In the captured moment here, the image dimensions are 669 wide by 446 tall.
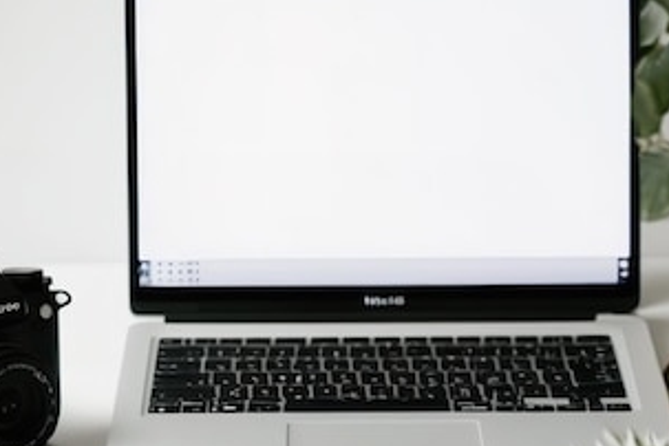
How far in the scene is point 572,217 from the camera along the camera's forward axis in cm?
154

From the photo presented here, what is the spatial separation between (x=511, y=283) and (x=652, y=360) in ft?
0.53

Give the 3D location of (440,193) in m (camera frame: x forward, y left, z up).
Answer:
(1.55, -0.09, 0.03)

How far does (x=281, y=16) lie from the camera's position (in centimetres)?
154

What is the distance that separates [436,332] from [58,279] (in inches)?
16.1

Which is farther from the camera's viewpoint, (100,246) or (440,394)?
(100,246)

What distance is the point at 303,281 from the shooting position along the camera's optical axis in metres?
1.55

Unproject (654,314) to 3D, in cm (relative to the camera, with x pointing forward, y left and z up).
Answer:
(160, -28, -8)

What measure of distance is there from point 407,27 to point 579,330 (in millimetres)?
295

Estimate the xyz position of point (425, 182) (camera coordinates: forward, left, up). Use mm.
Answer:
(1548, -78, 35)

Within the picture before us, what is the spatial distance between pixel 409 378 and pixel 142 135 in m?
0.33

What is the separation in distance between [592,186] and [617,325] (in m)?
0.12

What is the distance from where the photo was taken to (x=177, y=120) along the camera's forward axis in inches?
60.9

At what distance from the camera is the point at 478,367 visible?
142 cm

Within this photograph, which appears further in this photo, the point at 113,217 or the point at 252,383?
the point at 113,217

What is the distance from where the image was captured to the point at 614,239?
154 centimetres

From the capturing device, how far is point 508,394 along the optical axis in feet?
4.49

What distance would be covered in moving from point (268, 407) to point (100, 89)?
502 mm

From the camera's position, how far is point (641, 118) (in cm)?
160

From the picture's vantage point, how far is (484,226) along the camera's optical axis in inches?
60.8
